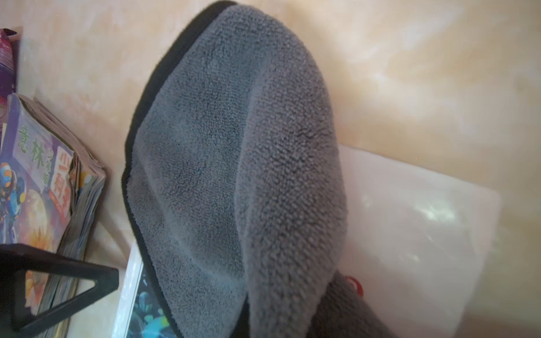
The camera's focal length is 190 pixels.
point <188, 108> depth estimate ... 0.110 m
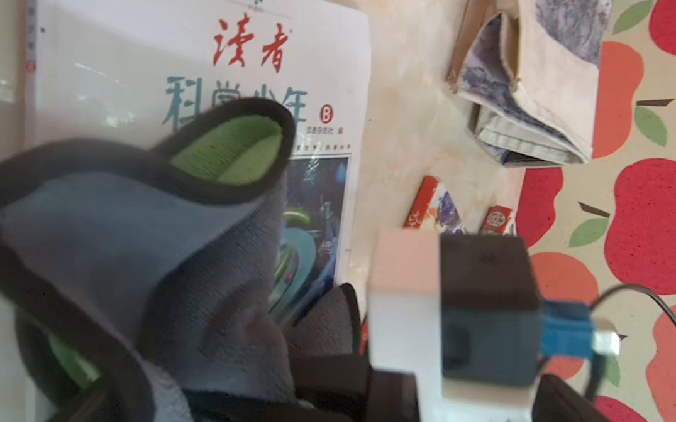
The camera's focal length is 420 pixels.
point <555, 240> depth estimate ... 0.715 m
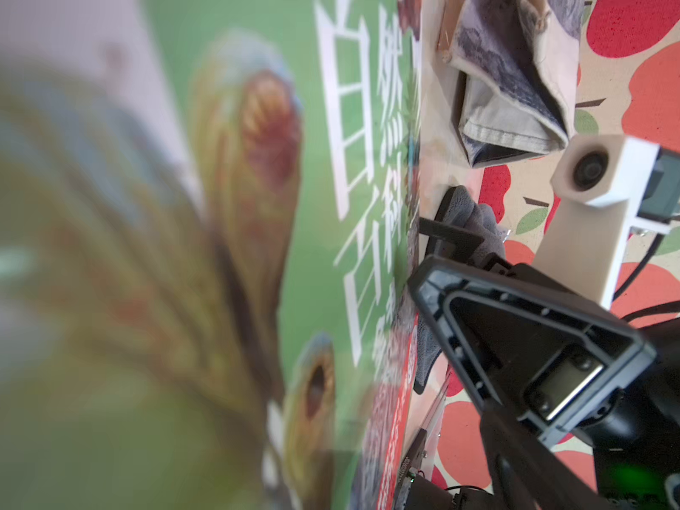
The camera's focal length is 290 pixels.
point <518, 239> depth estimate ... 0.548 m
